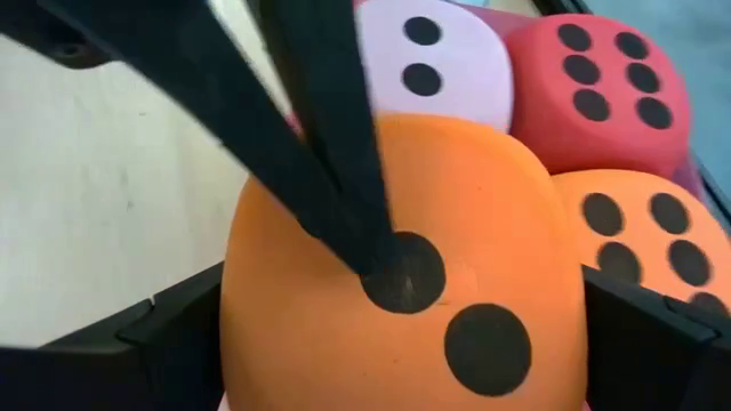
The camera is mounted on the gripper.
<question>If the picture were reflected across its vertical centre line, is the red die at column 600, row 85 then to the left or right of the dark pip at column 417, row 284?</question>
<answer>left</answer>
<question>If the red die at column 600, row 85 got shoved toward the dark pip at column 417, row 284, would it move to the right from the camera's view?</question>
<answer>no</answer>
